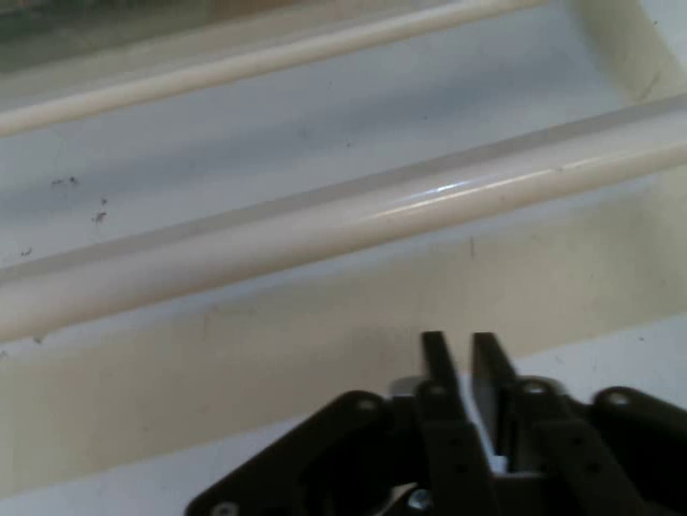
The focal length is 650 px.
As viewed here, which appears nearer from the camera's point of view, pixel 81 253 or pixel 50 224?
pixel 81 253

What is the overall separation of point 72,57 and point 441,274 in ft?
0.808

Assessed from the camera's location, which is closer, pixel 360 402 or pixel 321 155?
pixel 360 402

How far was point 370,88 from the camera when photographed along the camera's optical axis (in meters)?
0.332

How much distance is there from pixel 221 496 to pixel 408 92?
10.16 inches

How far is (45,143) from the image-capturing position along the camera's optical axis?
33.6 cm

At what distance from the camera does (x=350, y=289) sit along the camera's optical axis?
10.75 inches

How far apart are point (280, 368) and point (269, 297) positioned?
1.29 inches

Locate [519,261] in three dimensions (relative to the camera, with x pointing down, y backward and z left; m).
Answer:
(0.002, -0.271, -0.073)

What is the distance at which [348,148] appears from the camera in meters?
0.313

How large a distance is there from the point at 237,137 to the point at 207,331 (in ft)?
0.348

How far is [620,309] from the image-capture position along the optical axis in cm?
25.6

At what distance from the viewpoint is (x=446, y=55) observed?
0.338 m

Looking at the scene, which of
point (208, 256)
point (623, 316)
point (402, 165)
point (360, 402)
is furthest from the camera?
point (402, 165)

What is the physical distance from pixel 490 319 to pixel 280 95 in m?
0.162

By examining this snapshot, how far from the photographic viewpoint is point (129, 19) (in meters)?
0.378

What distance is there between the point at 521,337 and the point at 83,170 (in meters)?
0.223

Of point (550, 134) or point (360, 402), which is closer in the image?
point (360, 402)

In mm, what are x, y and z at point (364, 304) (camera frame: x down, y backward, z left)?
(20, -269, -8)

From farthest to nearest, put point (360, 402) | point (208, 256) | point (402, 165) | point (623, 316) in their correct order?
1. point (402, 165)
2. point (623, 316)
3. point (208, 256)
4. point (360, 402)

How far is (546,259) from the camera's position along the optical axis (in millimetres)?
271

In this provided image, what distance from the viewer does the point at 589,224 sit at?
0.909 feet

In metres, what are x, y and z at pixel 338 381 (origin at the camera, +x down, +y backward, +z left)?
(0.048, -0.252, 0.002)
